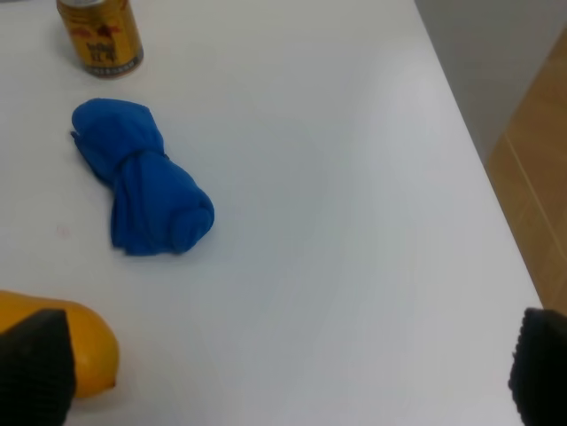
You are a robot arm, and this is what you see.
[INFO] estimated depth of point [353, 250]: 18.6 inches
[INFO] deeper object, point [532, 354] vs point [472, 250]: point [472, 250]
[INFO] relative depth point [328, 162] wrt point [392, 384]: 4.2 inches
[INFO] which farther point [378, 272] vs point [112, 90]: point [112, 90]
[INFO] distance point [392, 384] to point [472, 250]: 5.6 inches
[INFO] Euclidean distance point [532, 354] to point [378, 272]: 13.8 inches
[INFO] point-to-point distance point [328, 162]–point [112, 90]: 9.2 inches
